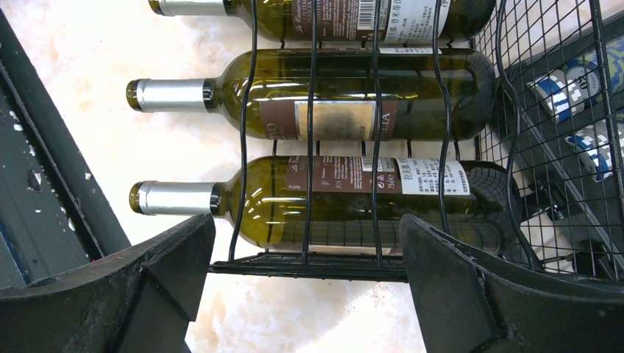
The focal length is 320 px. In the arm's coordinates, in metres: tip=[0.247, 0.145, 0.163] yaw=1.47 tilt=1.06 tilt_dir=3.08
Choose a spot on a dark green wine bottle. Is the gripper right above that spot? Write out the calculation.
Dark green wine bottle: pixel (285, 15)
Where the gripper would land: (309, 226)
Gap right in the picture: about -0.024 m
Gap up in the picture: about 0.175 m
Picture right, in the arm's axes = (cos(yaw), sin(yaw)) = (cos(1.47), sin(1.47)) = (0.101, 0.995)
Picture up, in the arm's axes = (-sin(yaw), cos(yaw)) = (-0.995, 0.101)
Move = gap right * picture right + gap up * picture up = -0.024 * (0.101, 0.995) + 0.175 * (-0.995, 0.101) = (-0.177, -0.006) m
Goal = tip + move = (0.247, 0.145) + (-0.177, -0.006) = (0.070, 0.139) m
Distance to move = sqrt((-0.177)^2 + (-0.006)^2) = 0.177 m
Lined up (within 0.02 m)? 0.177 >= 0.02, so no
